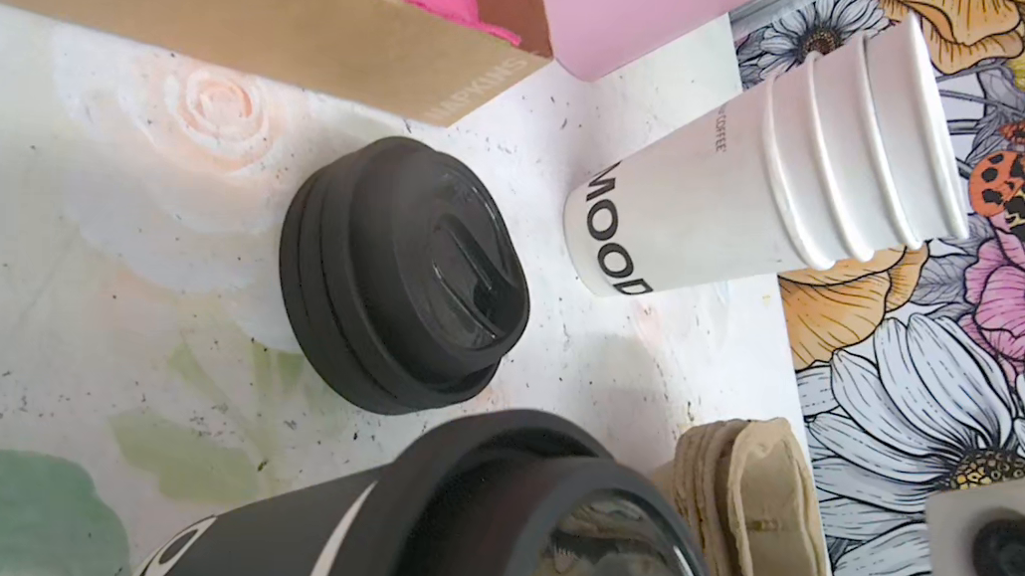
1. Shove the cup away from the black lid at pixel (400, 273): does it go left or right in this picture?
A) right B) left
A
2. To drag a selection box from the center of the cup to the center of the black lid in top-origin pixel coordinates, would the y displacement be negative or positive?
A) positive B) negative
A
3. If someone pokes the left side of the black lid from the camera's perspective, does it slide farther or closer with respect to the cup?
A) closer B) farther
A
